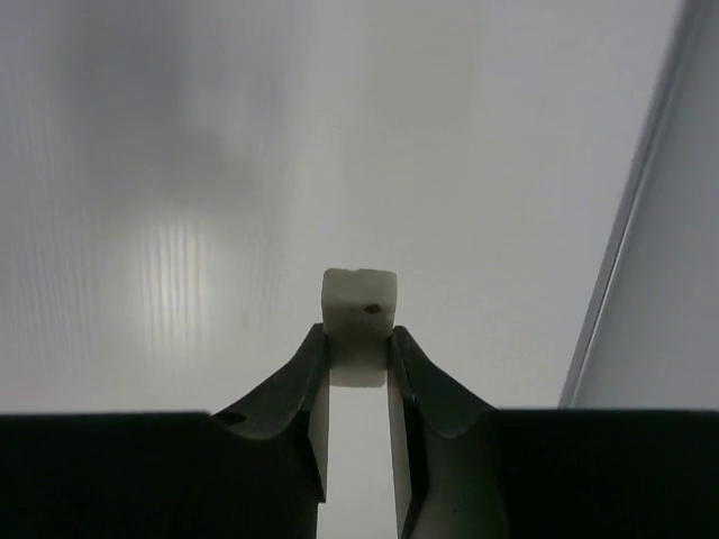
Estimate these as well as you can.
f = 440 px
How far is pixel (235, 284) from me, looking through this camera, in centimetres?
Approximately 30.8 cm.
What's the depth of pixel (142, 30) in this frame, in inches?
I'd say 9.6 in.
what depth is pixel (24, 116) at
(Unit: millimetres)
234 mm from the camera.
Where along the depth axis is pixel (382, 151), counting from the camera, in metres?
It's about 0.324 m away.
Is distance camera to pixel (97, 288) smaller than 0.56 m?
Yes
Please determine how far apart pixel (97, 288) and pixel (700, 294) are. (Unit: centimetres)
Roughly 54.0 cm.
